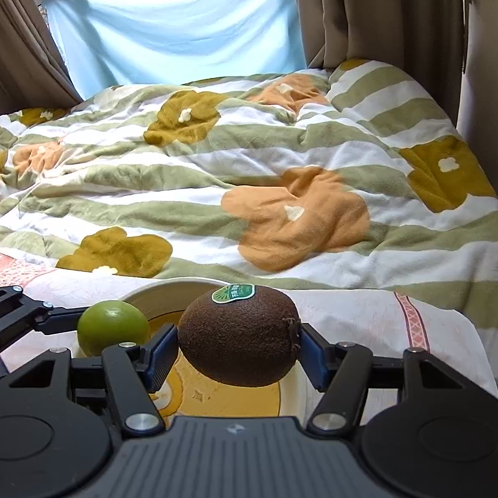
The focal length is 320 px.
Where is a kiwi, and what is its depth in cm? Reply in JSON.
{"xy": [242, 341], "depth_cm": 12.0}
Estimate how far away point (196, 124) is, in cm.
80.3
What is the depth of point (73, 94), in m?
1.31
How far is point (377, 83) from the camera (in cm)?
73.8
